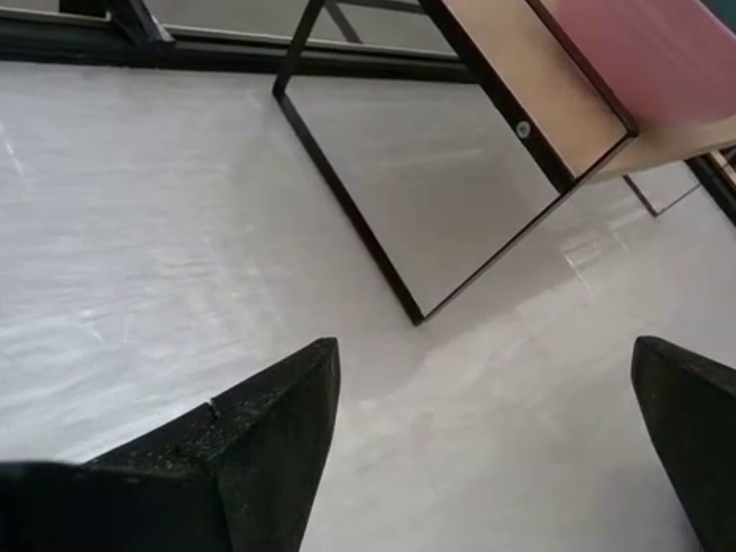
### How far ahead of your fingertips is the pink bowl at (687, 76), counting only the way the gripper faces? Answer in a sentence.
The remaining forward travel before the fingers are even with the pink bowl at (687, 76) is 155 mm.

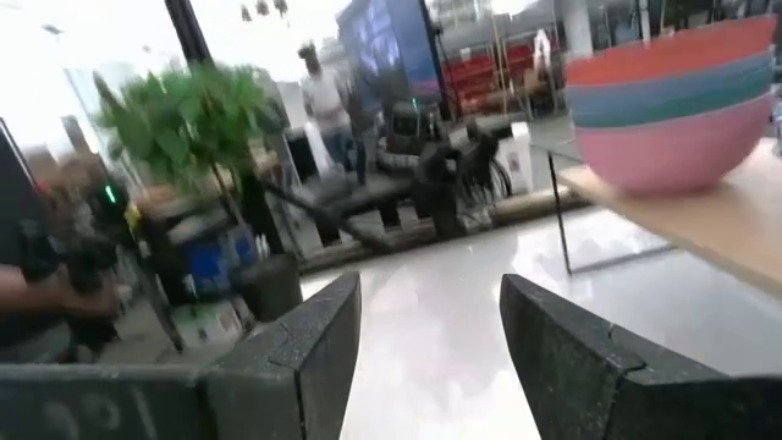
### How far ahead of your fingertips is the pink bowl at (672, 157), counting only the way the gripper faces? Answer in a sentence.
The remaining forward travel before the fingers are even with the pink bowl at (672, 157) is 245 mm.

